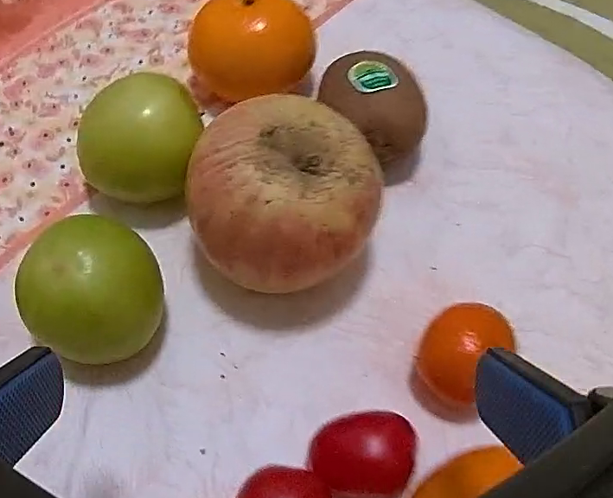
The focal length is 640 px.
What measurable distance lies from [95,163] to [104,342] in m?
0.08

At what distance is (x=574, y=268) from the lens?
0.886 feet

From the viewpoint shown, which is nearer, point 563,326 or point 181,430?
point 181,430

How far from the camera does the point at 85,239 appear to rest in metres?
0.21

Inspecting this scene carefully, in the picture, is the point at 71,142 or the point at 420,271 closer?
the point at 420,271

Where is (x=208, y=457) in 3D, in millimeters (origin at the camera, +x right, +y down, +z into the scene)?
(-33, 73, 216)

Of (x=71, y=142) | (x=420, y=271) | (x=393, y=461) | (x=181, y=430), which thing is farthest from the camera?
(x=71, y=142)

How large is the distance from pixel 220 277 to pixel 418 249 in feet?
0.27

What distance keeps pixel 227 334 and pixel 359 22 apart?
20.4 centimetres

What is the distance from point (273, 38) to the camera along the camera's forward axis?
28.0 centimetres

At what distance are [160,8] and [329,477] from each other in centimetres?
27.8

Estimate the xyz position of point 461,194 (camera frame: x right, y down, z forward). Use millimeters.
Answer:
(71, -24, 289)

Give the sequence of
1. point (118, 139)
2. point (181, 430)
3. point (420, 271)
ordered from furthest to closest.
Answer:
point (420, 271) > point (118, 139) > point (181, 430)

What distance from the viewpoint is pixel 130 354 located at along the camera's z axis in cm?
22.2

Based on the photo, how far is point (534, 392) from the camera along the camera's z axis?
113 millimetres

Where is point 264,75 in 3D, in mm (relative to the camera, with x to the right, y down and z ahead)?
(-18, -78, 285)

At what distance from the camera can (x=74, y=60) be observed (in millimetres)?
323

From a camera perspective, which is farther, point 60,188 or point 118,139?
point 60,188

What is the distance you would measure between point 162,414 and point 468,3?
0.999 feet

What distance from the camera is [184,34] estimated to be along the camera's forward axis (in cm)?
33.9

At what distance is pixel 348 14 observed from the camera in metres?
0.36

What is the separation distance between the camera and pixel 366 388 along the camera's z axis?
9.27 inches

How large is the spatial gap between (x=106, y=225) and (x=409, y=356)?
122 mm
